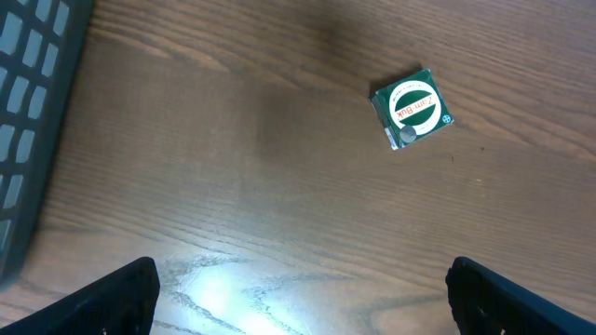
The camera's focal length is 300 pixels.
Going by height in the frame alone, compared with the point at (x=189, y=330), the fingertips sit higher.
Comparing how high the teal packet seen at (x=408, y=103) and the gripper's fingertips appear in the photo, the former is higher.
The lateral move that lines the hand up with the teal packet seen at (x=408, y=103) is 10.9 cm right.
